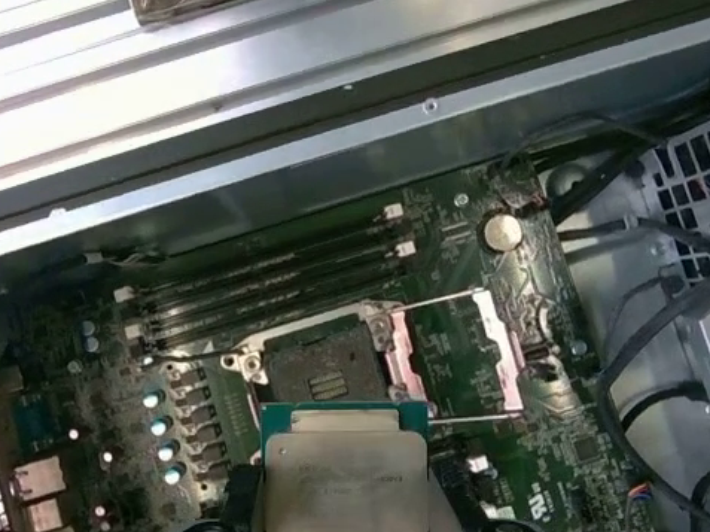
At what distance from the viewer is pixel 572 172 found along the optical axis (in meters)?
0.347

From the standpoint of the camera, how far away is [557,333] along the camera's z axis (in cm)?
32.5

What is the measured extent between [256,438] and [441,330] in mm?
114

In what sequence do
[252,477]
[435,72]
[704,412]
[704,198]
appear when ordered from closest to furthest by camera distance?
[252,477], [435,72], [704,198], [704,412]

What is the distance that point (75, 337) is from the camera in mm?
310

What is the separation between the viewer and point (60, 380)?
1.011ft

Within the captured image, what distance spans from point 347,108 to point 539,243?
18.7 centimetres

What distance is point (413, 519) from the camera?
6.12 inches

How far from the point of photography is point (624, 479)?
32.1 cm

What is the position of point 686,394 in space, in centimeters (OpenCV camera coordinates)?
(17.8, 6.9, 33.0)

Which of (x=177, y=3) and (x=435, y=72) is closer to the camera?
(x=435, y=72)

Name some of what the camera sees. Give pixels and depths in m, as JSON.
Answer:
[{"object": "cpu cover", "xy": [407, 359], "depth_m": 0.308}]

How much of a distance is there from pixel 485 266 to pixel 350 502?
0.195 m

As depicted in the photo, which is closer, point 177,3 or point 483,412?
point 483,412

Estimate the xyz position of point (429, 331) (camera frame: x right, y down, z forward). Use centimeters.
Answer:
(3.9, 3.5, 32.1)

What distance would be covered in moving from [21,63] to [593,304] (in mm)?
366

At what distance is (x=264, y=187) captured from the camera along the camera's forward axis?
0.238m

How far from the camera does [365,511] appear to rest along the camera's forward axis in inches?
6.08
